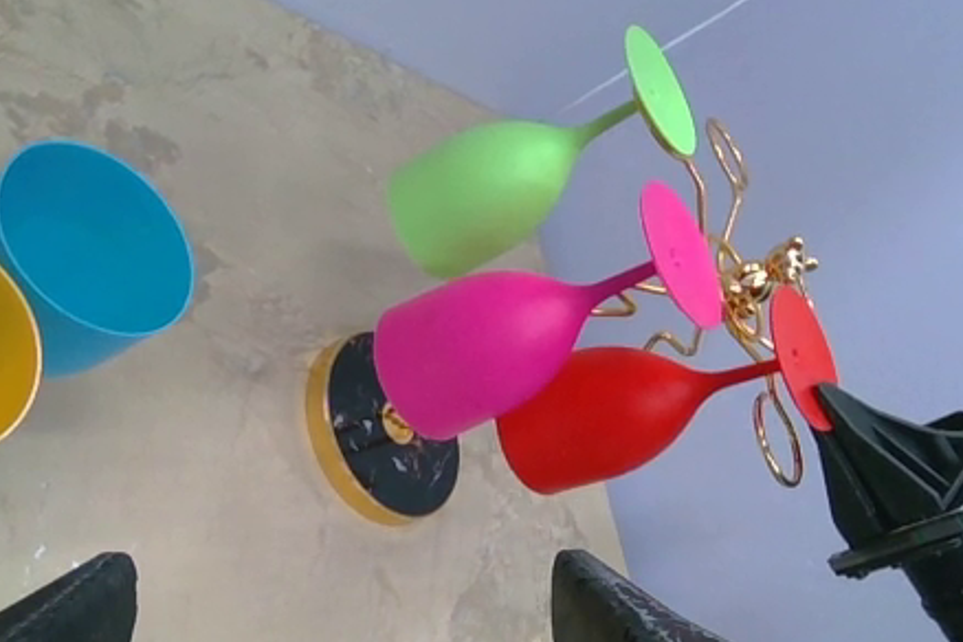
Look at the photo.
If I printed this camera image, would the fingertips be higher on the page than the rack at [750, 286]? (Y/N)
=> N
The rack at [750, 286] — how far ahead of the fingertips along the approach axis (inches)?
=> about 11.8 inches
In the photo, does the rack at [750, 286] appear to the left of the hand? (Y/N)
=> N
